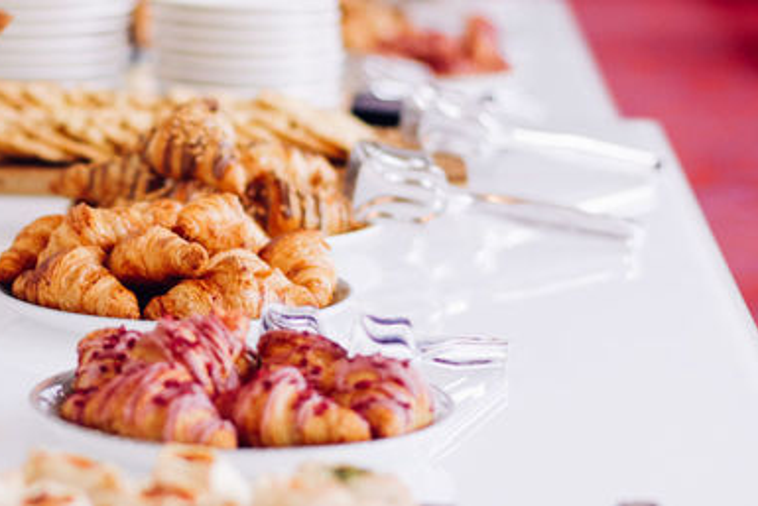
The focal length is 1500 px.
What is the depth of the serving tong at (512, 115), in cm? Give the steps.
Edge pixels: (357, 65), (660, 164)
Real size ≈ 38.9 cm
Apparent size = √((660 − 357)² + (164 − 65)²) = 319 px
Distance = focal length × real size / apparent size = 1500 × 38.9 / 319 = 182.9 cm
